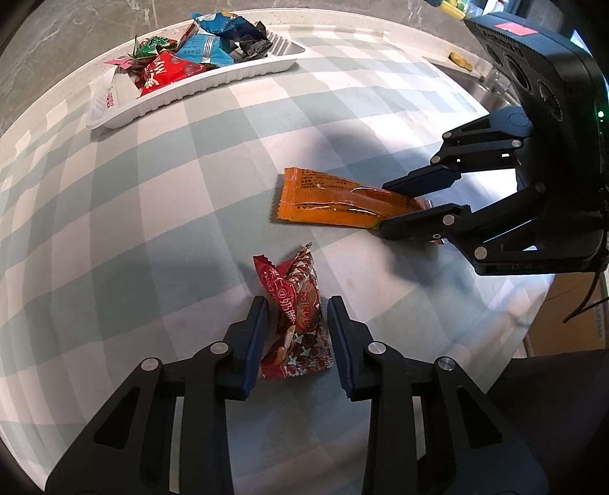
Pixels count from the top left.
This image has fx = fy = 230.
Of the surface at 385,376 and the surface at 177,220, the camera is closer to the surface at 385,376.
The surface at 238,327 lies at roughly 9.0 centimetres from the camera.
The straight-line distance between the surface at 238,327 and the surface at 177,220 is 9.2 centimetres.
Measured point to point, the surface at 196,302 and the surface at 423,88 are 41.0 centimetres apart.
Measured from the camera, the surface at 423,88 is 27.5 centimetres away.
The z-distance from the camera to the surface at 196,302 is 12.3 centimetres.
